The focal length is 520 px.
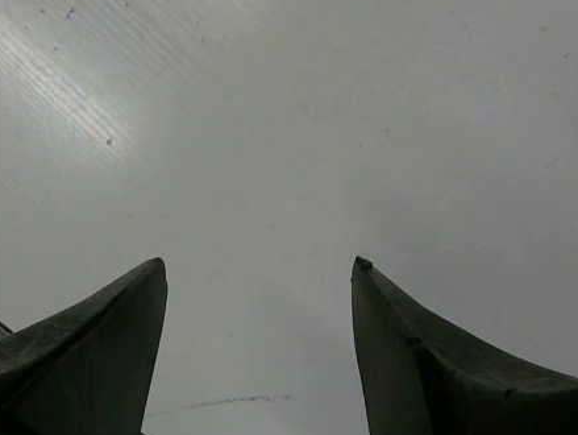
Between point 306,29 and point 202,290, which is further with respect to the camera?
point 202,290

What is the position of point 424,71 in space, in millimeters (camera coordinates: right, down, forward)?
(76, -82, 290)

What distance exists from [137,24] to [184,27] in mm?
27

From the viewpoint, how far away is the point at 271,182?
304mm

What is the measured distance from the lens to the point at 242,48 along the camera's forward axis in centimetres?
28.9

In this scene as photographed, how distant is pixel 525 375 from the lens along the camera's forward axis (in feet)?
0.237

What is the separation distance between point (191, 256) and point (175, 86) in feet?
0.331

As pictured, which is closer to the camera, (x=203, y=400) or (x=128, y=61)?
(x=128, y=61)

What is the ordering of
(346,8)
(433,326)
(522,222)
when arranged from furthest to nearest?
1. (522,222)
2. (346,8)
3. (433,326)

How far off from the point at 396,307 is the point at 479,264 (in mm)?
225

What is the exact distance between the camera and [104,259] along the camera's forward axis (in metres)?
0.315

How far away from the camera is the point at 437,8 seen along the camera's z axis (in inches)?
11.16

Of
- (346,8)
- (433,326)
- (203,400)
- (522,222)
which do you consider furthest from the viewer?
(203,400)

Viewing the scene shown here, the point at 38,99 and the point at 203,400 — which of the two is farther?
the point at 203,400

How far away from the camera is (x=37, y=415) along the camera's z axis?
2.79 inches

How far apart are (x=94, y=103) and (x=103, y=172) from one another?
40 millimetres

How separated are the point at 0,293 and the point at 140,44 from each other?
179 millimetres

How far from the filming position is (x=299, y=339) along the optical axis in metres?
0.324

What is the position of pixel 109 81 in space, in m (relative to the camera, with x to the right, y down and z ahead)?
(-0.103, -0.078, 0.293)

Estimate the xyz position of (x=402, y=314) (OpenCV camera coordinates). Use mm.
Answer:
(22, 19, 103)

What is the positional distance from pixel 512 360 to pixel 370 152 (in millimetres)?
227

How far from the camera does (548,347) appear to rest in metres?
0.322

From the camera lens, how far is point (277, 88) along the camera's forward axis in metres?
0.293
